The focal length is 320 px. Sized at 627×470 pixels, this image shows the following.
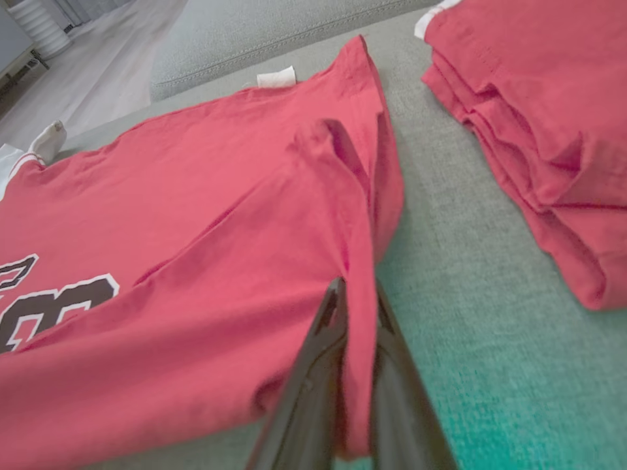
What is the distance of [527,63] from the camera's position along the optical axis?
13.8cm

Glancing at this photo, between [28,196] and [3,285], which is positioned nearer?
[3,285]

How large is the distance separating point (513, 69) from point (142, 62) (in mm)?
2062

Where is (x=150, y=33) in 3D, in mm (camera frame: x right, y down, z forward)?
(-977, -1215, 2121)

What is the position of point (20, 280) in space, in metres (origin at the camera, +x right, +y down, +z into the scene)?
(-0.170, 0.027, 0.200)

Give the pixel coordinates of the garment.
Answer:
(193, 228)

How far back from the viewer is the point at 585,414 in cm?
7.9

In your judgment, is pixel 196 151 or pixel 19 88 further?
pixel 19 88

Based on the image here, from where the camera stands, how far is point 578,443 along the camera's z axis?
7.6 centimetres

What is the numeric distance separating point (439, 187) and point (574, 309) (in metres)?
0.07

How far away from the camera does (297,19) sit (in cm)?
44.9

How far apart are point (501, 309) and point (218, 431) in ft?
0.34

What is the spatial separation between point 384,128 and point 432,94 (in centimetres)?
5.1

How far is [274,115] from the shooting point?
0.729ft

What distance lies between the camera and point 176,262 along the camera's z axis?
0.475 feet

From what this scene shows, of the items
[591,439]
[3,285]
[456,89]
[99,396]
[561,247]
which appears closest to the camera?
[591,439]

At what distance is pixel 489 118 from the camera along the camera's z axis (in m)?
0.14

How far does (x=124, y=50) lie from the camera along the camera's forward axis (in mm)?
2066
